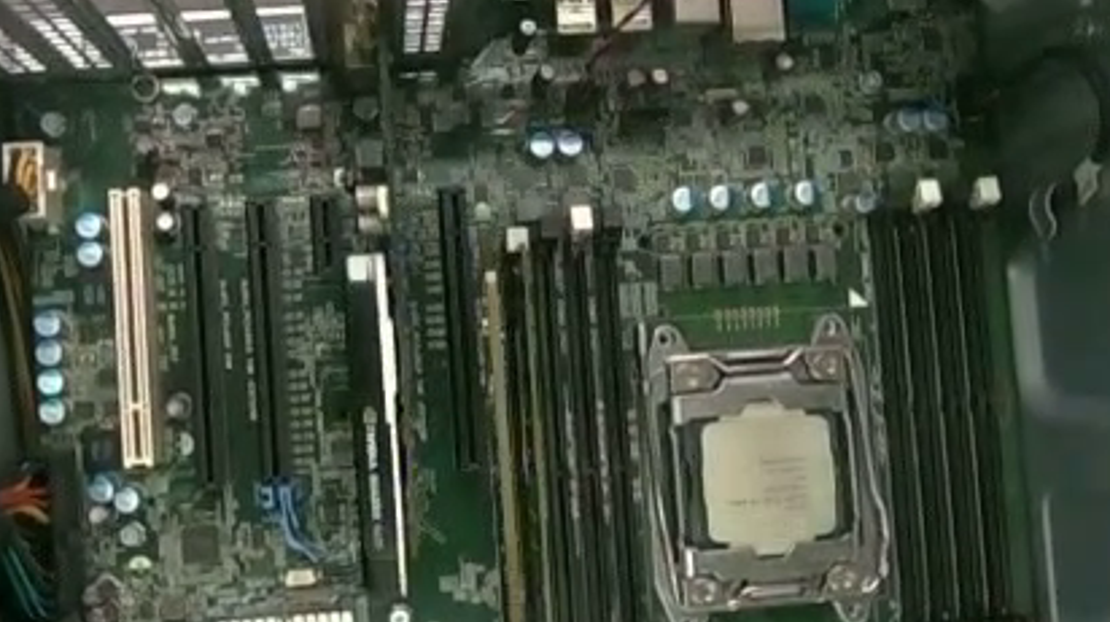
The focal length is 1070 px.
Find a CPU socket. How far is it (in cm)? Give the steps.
Position in the image: (763, 477)
Endpoints: (753, 351), (774, 604)
Size in the image = sqrt((774 - 753)^2 + (604 - 351)^2) = 254 px
True size ≈ 8.2 cm
Depth = focal length * true size / size in the image = 1070 * 8.2 / 254 = 34.5 cm
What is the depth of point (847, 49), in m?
0.362
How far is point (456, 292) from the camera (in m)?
0.341
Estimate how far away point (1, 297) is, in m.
0.329
